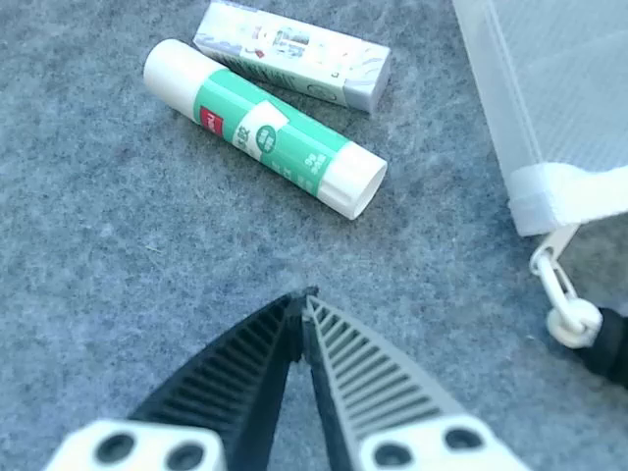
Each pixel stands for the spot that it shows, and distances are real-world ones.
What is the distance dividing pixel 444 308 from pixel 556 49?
8.8 centimetres

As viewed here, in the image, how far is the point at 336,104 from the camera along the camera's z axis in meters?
0.153

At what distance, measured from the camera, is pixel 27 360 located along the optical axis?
6.25 inches

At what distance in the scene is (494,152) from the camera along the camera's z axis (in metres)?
0.143

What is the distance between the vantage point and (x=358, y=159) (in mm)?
137

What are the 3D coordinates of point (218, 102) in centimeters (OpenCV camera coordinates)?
(-3.1, -4.5, 14.7)

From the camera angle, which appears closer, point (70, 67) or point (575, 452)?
point (575, 452)

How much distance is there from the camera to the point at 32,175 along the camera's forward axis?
170 mm

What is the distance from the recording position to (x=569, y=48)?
13.8 cm

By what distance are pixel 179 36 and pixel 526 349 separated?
0.522 feet

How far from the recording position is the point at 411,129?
0.479 feet

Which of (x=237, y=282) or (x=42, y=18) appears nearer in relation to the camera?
(x=237, y=282)

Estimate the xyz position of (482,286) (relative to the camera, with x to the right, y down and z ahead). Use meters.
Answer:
(0.051, 0.014, 0.133)

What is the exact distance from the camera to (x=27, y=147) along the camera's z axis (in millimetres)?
172

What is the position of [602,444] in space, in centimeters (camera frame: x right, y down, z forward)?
(8.0, 5.6, 12.2)

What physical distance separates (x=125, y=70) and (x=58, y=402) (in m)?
0.123

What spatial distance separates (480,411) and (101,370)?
0.407ft

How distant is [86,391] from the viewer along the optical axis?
6.05 inches

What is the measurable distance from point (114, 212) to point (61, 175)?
2.7cm

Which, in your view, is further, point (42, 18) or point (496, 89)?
point (42, 18)
